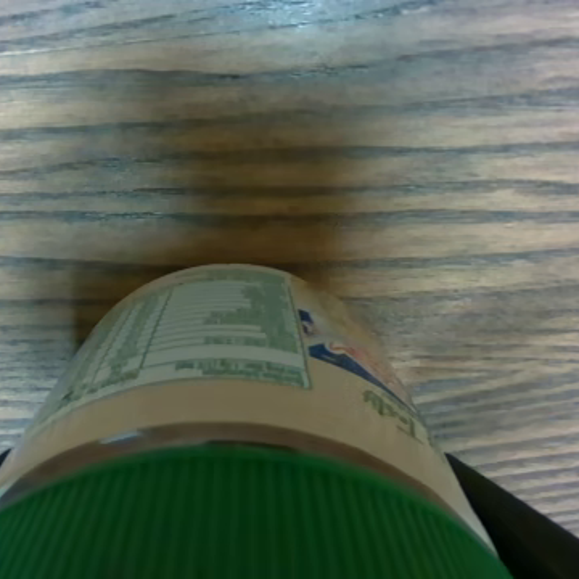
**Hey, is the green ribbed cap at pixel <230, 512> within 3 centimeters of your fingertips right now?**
No.

